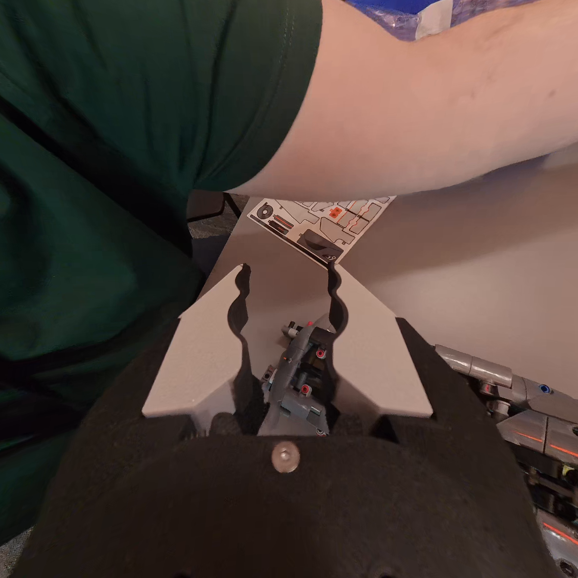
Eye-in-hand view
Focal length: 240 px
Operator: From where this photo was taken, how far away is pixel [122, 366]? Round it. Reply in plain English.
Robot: 30 centimeters or so.
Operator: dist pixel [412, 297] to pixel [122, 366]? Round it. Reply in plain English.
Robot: I'd say 35 centimeters.
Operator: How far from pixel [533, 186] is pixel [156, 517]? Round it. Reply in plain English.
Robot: About 40 centimeters.
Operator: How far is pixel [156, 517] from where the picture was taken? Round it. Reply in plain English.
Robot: Estimated at 4 centimeters.
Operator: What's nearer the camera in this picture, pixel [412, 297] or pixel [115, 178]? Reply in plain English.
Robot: Looks like pixel [115, 178].
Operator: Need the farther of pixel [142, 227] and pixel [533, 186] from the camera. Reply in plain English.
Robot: Pixel [533, 186] is the more distant one.
